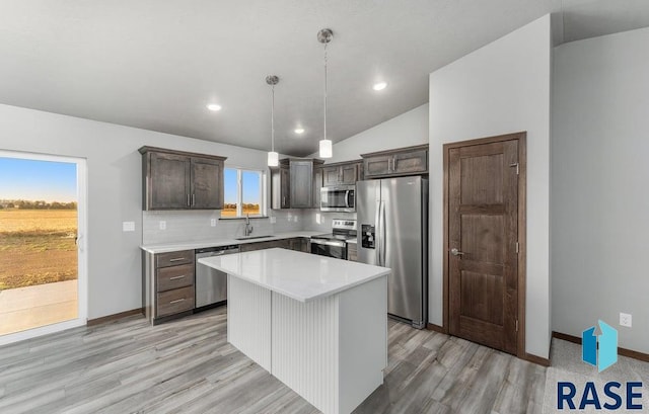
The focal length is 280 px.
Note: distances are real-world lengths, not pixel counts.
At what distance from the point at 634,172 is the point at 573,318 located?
155 centimetres

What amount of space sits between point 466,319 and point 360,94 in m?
2.86

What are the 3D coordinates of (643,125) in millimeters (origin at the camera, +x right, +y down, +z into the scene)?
(2916, -751, 2604)

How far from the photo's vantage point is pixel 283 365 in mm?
2287

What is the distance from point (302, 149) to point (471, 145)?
310 cm

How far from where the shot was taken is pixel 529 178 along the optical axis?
102 inches

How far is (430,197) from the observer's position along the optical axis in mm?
3264

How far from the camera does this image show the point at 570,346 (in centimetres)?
288

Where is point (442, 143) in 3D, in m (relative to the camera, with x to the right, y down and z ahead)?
(1.31, -0.71, 3.15)

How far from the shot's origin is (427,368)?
246 centimetres

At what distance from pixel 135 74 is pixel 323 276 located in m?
2.54

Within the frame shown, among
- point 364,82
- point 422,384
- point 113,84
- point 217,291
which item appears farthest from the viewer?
point 217,291

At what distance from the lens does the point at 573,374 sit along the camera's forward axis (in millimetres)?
2404

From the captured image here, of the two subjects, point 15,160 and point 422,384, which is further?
point 15,160

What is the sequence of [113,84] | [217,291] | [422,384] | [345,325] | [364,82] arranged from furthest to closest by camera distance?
[217,291] → [364,82] → [113,84] → [422,384] → [345,325]

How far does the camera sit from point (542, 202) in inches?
99.3

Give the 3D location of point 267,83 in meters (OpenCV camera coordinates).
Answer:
(-0.63, -1.35, 3.12)

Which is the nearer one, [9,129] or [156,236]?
[9,129]

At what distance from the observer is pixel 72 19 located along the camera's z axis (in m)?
2.00

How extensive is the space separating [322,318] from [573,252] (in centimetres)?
280

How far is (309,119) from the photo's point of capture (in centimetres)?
412

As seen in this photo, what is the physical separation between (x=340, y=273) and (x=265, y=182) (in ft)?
11.2

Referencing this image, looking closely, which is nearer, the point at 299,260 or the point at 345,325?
the point at 345,325
